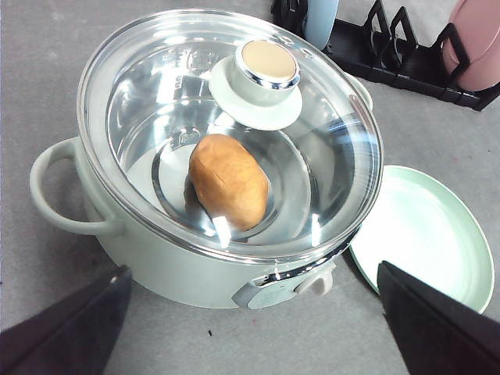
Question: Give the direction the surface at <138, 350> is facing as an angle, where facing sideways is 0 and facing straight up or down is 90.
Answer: 90°

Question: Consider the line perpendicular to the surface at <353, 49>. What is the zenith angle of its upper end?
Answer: 1°

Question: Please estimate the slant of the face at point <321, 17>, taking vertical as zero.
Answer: 6°

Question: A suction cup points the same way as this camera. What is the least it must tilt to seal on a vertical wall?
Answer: 55°

